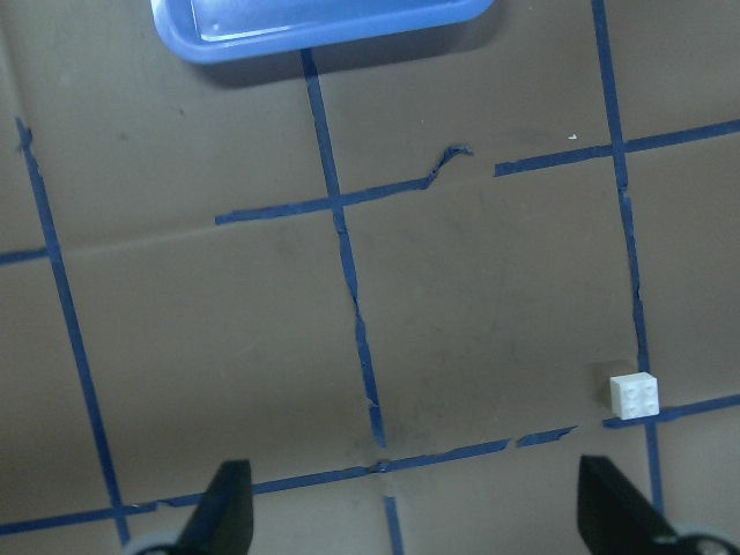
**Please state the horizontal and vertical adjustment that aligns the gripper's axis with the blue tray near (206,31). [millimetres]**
Approximately 146 mm to the left and 224 mm up.

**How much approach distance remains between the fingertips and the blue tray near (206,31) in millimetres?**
About 297 mm, forward only.

